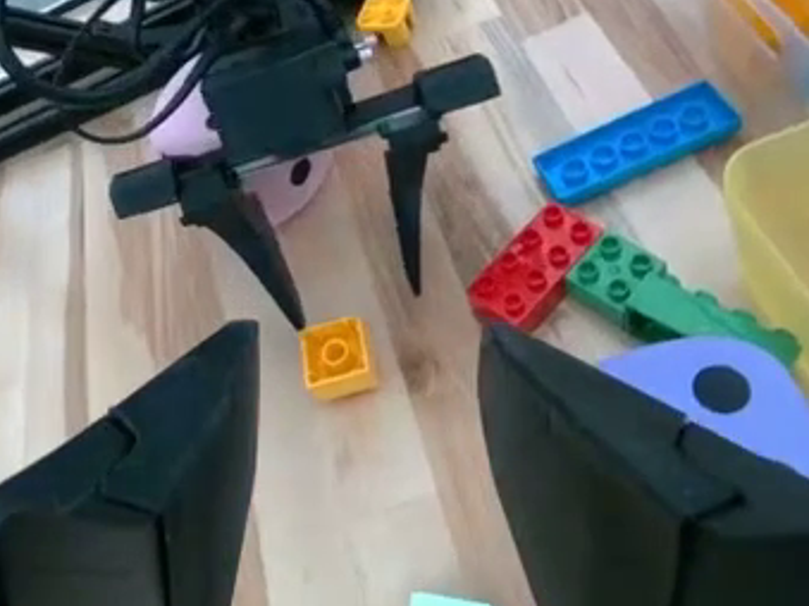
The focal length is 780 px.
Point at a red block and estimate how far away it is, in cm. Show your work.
Position in the image: (519, 287)
Edges: (489, 320), (586, 218)
Apparent size = √((586 − 489)² + (320 − 218)²) = 141 px
Physical size ≈ 6.7 cm
Depth = focal length × physical size ÷ apparent size = 780 × 6.7 ÷ 141 = 37.1 cm
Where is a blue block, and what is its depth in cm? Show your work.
Position in the image: (688, 120)
Edges: (547, 183), (726, 104)
Apparent size = √((726 − 547)² + (183 − 104)²) = 196 px
Physical size ≈ 9.5 cm
Depth = focal length × physical size ÷ apparent size = 780 × 9.5 ÷ 196 = 37.8 cm
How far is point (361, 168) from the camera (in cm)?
46.7
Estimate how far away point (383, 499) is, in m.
0.353
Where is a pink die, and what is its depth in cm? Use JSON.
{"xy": [285, 184], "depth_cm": 45.4}
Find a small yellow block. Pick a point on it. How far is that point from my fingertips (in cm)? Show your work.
Where the fingertips would meet: pixel (377, 353), depth ≈ 10.9 cm
Small yellow block: pixel (337, 361), depth ≈ 37.5 cm
Forward = object depth − fingertip depth = 37.5 − 10.9 = 26.6 cm
Right of the fingertips ≈ 0.7 cm
Down from the fingertips ≈ 4.9 cm
Total distance = √(forward² + right² + down²) = √(26.6² + 0.7² + 4.9²) = 27.1 cm
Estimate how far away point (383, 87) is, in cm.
49.9
